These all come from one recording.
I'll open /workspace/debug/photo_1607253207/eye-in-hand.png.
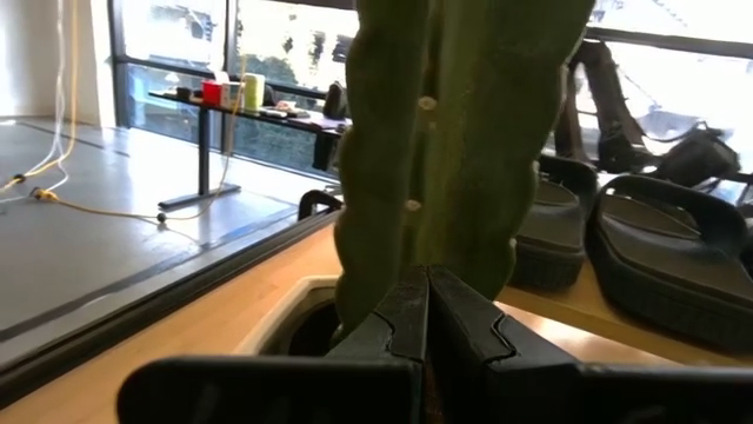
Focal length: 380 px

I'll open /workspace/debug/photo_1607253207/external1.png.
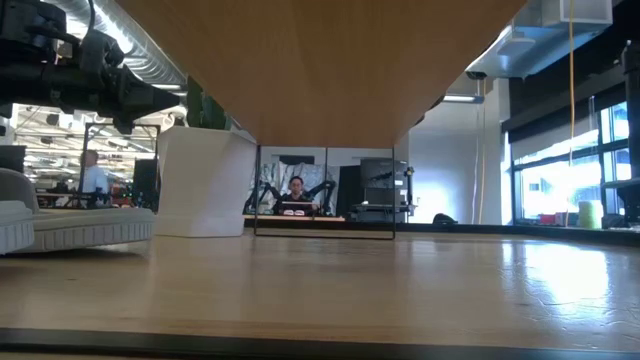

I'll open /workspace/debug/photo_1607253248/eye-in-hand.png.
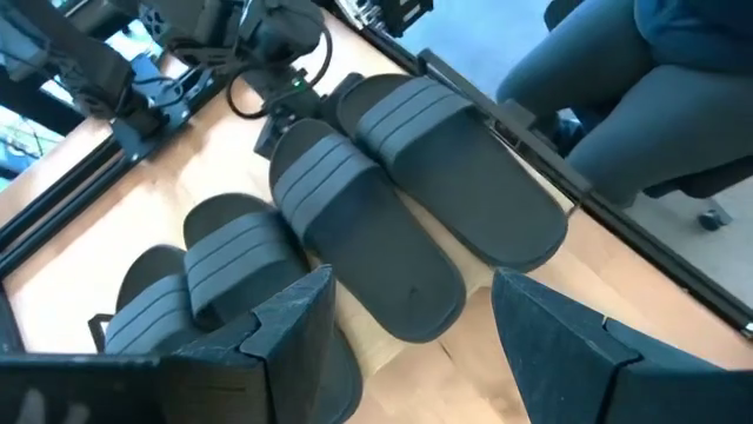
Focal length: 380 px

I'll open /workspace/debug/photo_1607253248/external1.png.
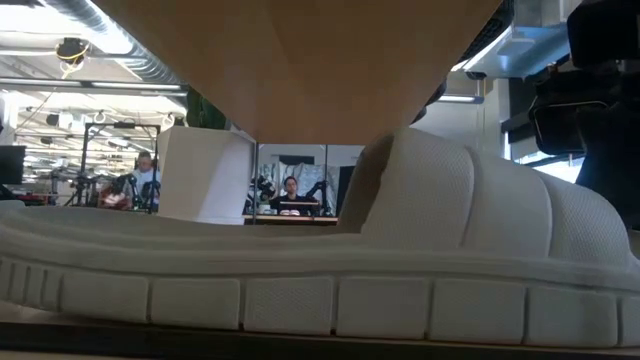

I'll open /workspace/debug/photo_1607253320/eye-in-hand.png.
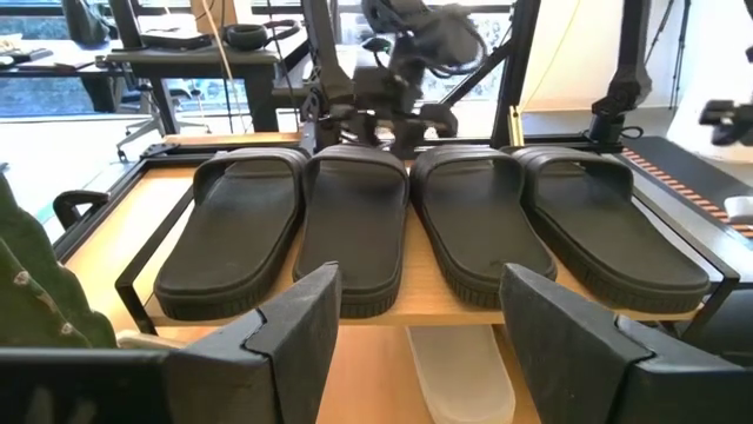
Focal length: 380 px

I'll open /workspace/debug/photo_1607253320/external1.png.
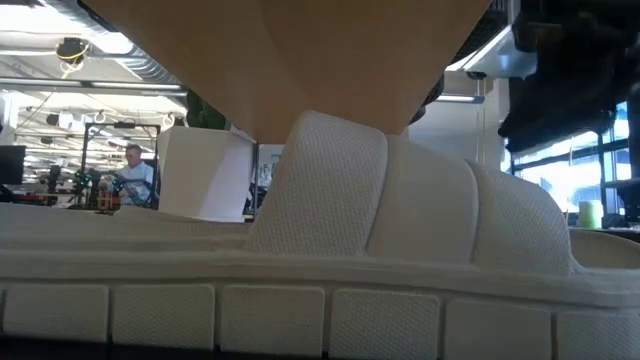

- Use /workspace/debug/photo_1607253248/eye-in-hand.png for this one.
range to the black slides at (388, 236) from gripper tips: 8.0 inches
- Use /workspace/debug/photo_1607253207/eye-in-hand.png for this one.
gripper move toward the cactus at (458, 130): right by 0.5 inches, then up by 1.6 inches, then forward by 0.7 inches
